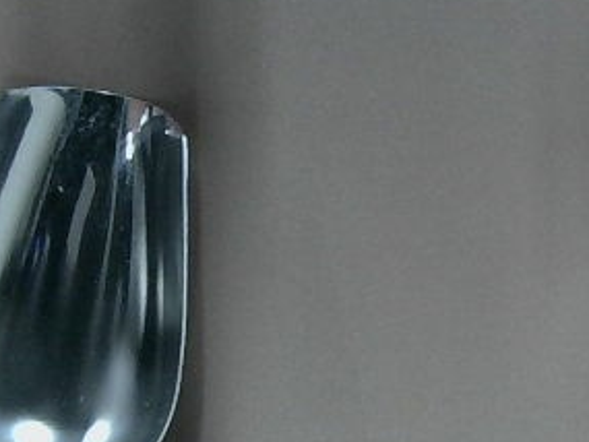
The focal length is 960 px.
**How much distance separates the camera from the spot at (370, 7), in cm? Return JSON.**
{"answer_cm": 33.7}

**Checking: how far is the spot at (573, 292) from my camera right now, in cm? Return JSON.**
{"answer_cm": 32.9}

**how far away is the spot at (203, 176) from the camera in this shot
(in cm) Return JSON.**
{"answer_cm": 33.8}

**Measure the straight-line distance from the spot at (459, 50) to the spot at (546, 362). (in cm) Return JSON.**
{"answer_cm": 11.4}

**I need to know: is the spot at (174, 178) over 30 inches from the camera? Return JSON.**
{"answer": false}

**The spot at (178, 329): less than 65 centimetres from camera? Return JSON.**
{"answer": true}

